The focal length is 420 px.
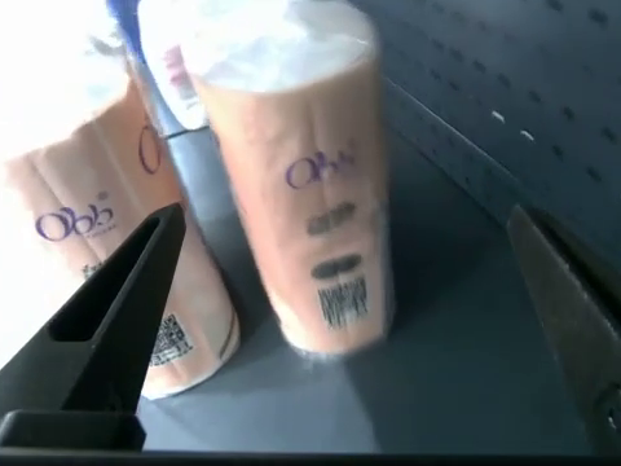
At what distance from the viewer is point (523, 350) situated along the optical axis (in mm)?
256

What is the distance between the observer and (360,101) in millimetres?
155

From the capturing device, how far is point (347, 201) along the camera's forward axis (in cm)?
18.4

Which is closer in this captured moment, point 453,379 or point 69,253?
point 69,253

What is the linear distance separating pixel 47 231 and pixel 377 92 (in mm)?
138

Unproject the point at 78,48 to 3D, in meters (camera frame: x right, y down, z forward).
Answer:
(-0.100, -0.080, 0.182)

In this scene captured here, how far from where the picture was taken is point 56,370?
0.071 meters

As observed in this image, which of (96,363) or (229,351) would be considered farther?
(229,351)

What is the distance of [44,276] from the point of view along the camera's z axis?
0.593 ft

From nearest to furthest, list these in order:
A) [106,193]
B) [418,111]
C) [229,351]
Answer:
[106,193]
[229,351]
[418,111]

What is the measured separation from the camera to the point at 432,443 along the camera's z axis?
0.744 ft

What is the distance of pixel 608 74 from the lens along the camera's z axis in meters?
0.218

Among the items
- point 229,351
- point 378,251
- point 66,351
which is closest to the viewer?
point 66,351

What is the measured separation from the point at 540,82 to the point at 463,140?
0.084 meters

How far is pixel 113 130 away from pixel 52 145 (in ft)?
0.073

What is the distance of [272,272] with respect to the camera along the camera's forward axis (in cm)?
21.6

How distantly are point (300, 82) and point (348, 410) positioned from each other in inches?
7.32

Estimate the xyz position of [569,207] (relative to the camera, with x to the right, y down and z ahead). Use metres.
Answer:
(0.157, -0.015, 0.257)

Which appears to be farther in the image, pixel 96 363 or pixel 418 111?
pixel 418 111

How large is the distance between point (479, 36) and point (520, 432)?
254 millimetres

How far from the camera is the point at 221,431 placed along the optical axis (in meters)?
0.246

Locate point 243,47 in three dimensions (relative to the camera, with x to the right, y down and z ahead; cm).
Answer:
(-2.5, -7.0, 15.9)

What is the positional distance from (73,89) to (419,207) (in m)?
0.269
